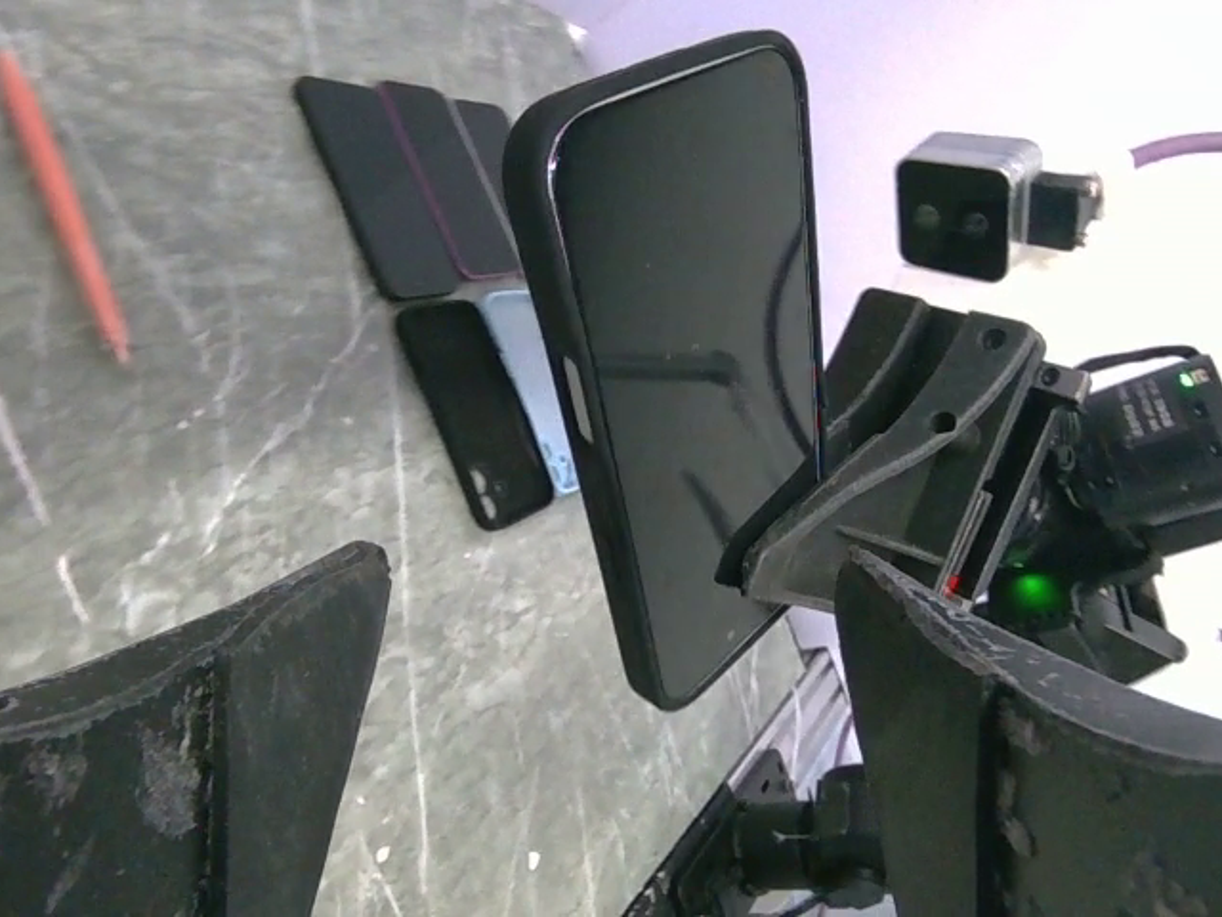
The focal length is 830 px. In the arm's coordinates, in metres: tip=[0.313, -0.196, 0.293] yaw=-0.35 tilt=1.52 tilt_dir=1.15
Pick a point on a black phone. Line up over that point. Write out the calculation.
Black phone: pixel (468, 390)
Spot straight below the gripper: (2, 772)
Offset right in the picture: about 0.161 m
Offset up in the picture: about 0.271 m
Picture right, in the arm's axes = (cos(yaw), sin(yaw)) = (cos(-0.35), sin(-0.35)) = (0.939, -0.343)
Picture up, in the arm's axes = (-sin(yaw), cos(yaw)) = (0.343, 0.939)
Move = offset right * picture right + offset up * picture up = 0.161 * (0.939, -0.343) + 0.271 * (0.343, 0.939) = (0.244, 0.199) m
Goal = tip + move = (0.313, -0.196) + (0.244, 0.199) = (0.557, 0.003) m
Distance to move = sqrt(0.244^2 + 0.199^2) = 0.315 m
Lined up to begin with (within 0.02 m)? 0.315 >= 0.02, so no
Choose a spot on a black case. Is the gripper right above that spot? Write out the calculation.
Black case: pixel (535, 132)
Spot straight below the gripper: (2, 772)
Offset right in the picture: about -0.048 m (measured parallel to the ground, though from here the point appears right of the landing spot)
Offset up in the picture: about 0.055 m
Picture right, in the arm's axes = (cos(yaw), sin(yaw)) = (cos(-0.35), sin(-0.35)) = (0.939, -0.343)
Picture up, in the arm's axes = (-sin(yaw), cos(yaw)) = (0.343, 0.939)
Move = offset right * picture right + offset up * picture up = -0.048 * (0.939, -0.343) + 0.055 * (0.343, 0.939) = (-0.026, 0.068) m
Goal = tip + move = (0.313, -0.196) + (-0.026, 0.068) = (0.287, -0.128) m
Distance to move = sqrt((-0.026)^2 + 0.068^2) = 0.073 m
Lined up (within 0.02 m)? 0.073 >= 0.02, so no
